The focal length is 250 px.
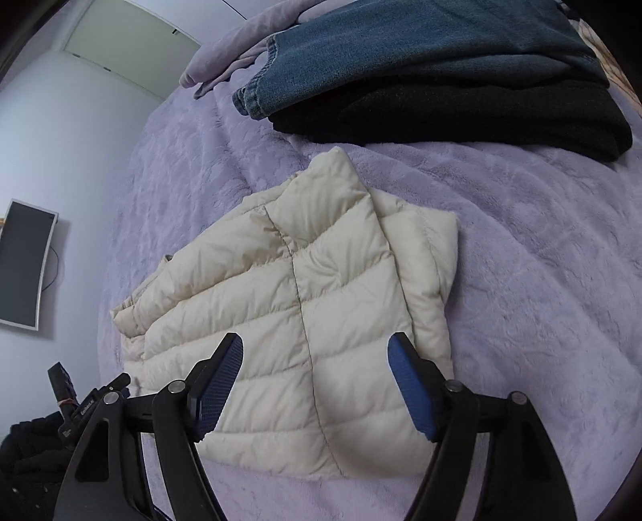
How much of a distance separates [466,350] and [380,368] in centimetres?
6.7

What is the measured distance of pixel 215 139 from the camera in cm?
37.8

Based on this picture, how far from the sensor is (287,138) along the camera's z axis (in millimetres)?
269

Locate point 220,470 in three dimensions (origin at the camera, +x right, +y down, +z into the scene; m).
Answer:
(-0.114, 0.236, 0.206)

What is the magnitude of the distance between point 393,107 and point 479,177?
0.307 ft

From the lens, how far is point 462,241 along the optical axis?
153 millimetres

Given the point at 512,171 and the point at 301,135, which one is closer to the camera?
the point at 512,171

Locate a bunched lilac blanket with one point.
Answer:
(237, 52)

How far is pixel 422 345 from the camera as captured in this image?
125 mm

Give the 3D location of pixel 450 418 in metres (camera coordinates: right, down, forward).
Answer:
(0.040, 0.044, 0.056)

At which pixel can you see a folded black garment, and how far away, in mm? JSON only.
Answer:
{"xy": [462, 116], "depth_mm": 144}

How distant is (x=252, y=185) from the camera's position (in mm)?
276

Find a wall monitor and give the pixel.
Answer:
(24,265)

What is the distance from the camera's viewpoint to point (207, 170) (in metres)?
0.346

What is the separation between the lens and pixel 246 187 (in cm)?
28.1

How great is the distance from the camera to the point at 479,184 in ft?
0.528

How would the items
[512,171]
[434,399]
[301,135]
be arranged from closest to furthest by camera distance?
1. [434,399]
2. [512,171]
3. [301,135]

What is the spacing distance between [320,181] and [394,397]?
5.68 inches

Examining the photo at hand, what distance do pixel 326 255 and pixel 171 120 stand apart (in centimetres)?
92.5

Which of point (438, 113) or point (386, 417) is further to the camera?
point (438, 113)
